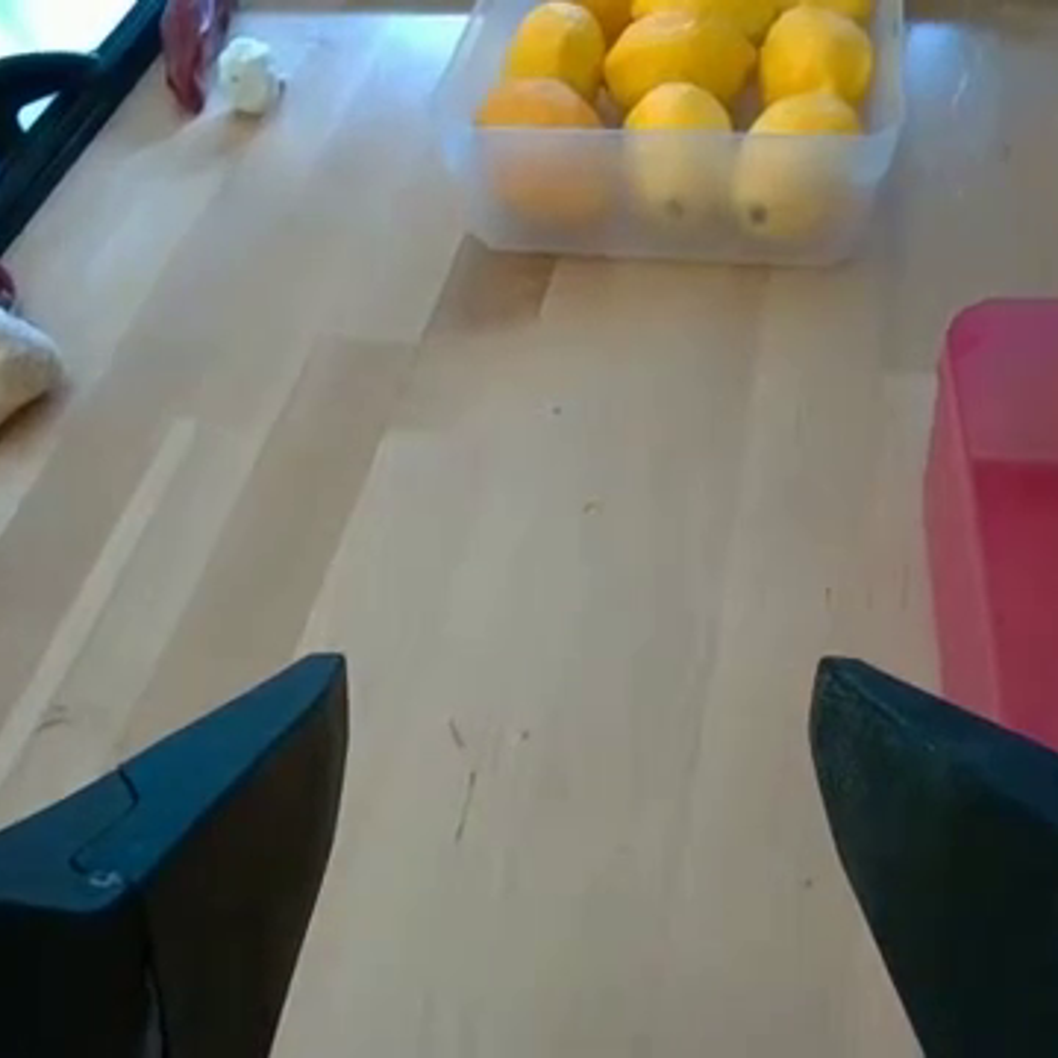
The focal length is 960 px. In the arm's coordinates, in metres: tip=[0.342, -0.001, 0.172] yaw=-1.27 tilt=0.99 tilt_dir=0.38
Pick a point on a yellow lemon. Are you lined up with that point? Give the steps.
Yellow lemon: pixel (818, 48)
Where the gripper would land if lowered vertically: (624, 1008)
Offset right in the image ~ 0.117 m
Offset up in the image ~ 0.369 m
Image right, in the arm's axes = (cos(yaw), sin(yaw)) = (cos(-1.27), sin(-1.27)) = (0.296, -0.955)
Image up, in the arm's axes = (-sin(yaw), cos(yaw)) = (0.955, 0.296)
Move = offset right * image right + offset up * image up = 0.117 * (0.296, -0.955) + 0.369 * (0.955, 0.296) = (0.387, -0.003) m
New position = tip + move = (0.342, -0.001) + (0.387, -0.003) = (0.729, -0.004) m
Length of the move = sqrt(0.387**2 + (-0.003)**2) = 0.387 m
Lined up (within 0.02 m)? 0.387 >= 0.02, so no
